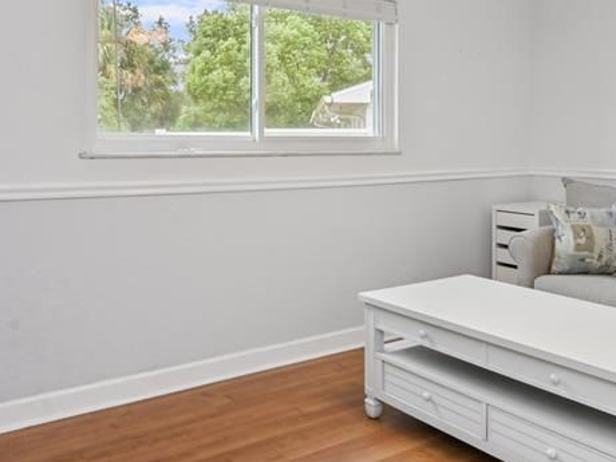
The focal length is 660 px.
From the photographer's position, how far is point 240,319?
10.8 feet

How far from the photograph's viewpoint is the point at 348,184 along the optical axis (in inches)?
142

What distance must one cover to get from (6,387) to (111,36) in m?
1.50

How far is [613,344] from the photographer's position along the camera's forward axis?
219 cm

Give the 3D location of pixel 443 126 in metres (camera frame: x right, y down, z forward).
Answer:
(0.83, -0.65, 4.02)

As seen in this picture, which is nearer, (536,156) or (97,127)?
(97,127)

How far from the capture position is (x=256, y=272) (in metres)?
3.32

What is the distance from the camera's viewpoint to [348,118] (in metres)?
3.70

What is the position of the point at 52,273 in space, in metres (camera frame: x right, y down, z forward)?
(-1.04, 0.17, 2.72)

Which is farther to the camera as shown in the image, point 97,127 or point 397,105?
point 397,105

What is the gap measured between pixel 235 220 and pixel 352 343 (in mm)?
1021

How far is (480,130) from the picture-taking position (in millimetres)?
4225

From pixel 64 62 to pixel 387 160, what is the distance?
186 centimetres

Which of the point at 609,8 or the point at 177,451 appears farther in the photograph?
the point at 609,8

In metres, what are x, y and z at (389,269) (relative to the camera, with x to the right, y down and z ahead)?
(0.46, 0.21, 3.87)

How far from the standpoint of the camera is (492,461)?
249 cm

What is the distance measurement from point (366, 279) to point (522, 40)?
2.02m

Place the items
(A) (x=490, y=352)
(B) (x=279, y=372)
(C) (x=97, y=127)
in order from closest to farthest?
(A) (x=490, y=352)
(C) (x=97, y=127)
(B) (x=279, y=372)

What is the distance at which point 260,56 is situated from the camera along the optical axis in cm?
326

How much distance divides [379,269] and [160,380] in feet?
4.55

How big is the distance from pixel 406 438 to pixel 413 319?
45 centimetres

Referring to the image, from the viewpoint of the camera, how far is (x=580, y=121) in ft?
13.8

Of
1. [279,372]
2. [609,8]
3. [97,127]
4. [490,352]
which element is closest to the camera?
[490,352]
